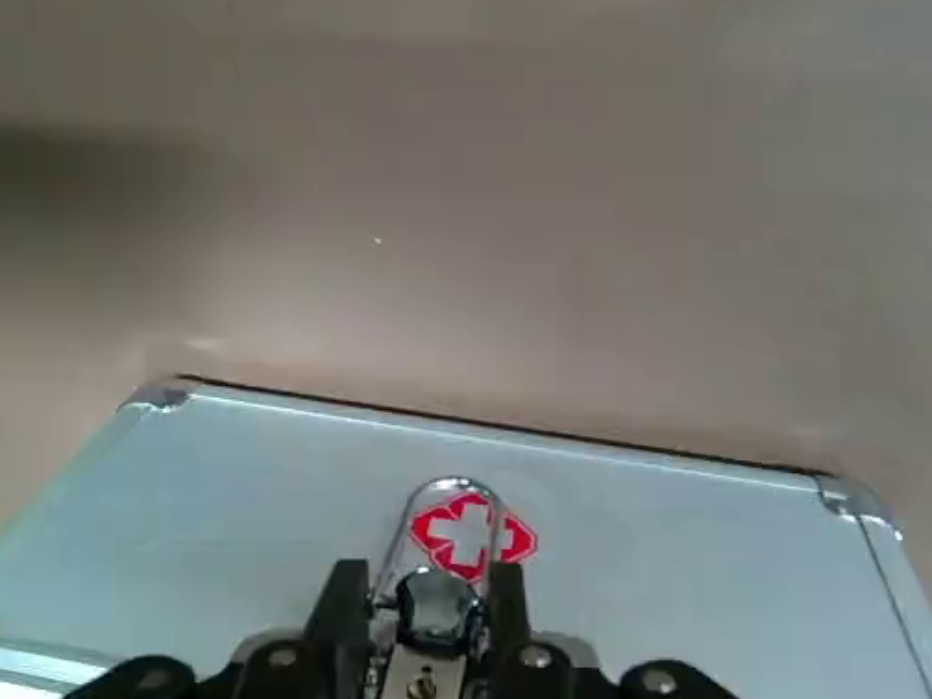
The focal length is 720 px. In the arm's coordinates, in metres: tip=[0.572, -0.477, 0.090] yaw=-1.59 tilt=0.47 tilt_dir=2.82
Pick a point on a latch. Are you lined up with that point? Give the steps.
Latch: pixel (431, 624)
Spot straight below the gripper: (431, 599)
Offset right in the picture ≈ 0.002 m
Offset up in the picture ≈ 0.002 m
Picture right, in the arm's axes = (cos(yaw), sin(yaw)) = (cos(-1.59), sin(-1.59)) = (-0.019, -1.000)
Picture up, in the arm's axes = (-sin(yaw), cos(yaw)) = (1.000, -0.019)
Move = offset right * picture right + offset up * picture up = 0.002 * (-0.019, -1.000) + 0.002 * (1.000, -0.019) = (0.002, -0.002) m
Goal = tip + move = (0.572, -0.477) + (0.002, -0.002) = (0.574, -0.479) m
Distance to move = sqrt(0.002^2 + (-0.002)^2) = 0.003 m
Lined up (within 0.02 m)? 0.003 < 0.02, so yes
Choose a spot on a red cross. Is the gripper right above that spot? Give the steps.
Red cross: pixel (470, 537)
Spot straight below the gripper: (431, 599)
Offset right in the picture ≈ 0.003 m
Offset up in the picture ≈ -0.013 m (measured in the arm's xy plane; from this camera angle, the point appears above the landing spot)
Picture right, in the arm's axes = (cos(yaw), sin(yaw)) = (cos(-1.59), sin(-1.59)) = (-0.019, -1.000)
Picture up, in the arm's axes = (-sin(yaw), cos(yaw)) = (1.000, -0.019)
Move = offset right * picture right + offset up * picture up = 0.003 * (-0.019, -1.000) + (-0.013) * (1.000, -0.019) = (-0.013, -0.003) m
Goal = tip + move = (0.572, -0.477) + (-0.013, -0.003) = (0.559, -0.480) m
Distance to move = sqrt((-0.013)^2 + (-0.003)^2) = 0.013 m
Lined up (within 0.02 m)? 0.013 < 0.02, so yes
